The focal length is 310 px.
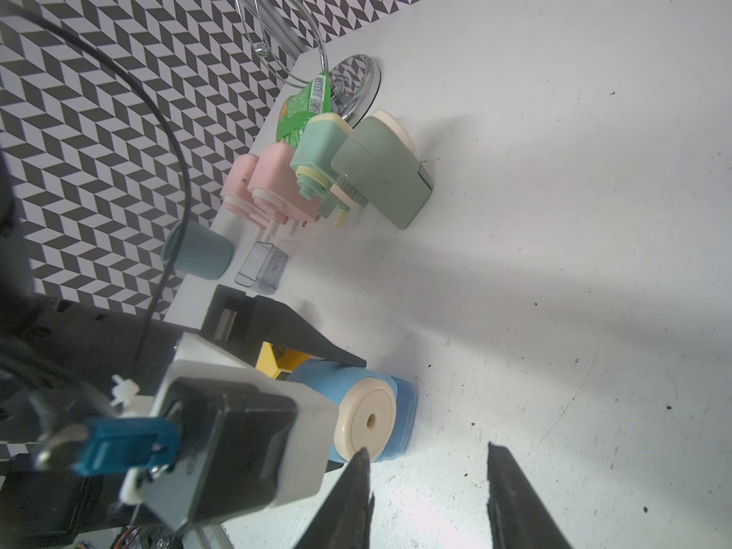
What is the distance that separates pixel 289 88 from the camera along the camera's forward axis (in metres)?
0.718

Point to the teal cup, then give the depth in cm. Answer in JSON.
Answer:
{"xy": [200, 251], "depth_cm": 50.9}

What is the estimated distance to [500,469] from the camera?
7.6 cm

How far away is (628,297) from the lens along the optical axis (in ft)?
0.573

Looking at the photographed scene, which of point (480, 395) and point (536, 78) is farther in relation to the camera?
point (536, 78)

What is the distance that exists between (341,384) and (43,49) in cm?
68.6

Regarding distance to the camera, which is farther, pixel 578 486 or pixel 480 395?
pixel 480 395

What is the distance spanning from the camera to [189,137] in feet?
2.206

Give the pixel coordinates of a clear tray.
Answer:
[262,266]

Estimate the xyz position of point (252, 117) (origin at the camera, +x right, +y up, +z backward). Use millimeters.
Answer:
(-256, 338, -751)

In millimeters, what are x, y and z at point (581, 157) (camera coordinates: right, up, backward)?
(170, 86, -226)

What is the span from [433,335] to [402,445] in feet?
0.261

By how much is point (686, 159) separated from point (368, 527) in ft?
0.891

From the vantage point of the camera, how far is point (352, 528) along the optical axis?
7.1cm

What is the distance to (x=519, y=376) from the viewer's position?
19.5 centimetres

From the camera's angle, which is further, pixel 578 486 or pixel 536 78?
pixel 536 78

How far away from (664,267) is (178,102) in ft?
2.593

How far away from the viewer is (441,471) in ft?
0.668

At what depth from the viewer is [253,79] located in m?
0.741
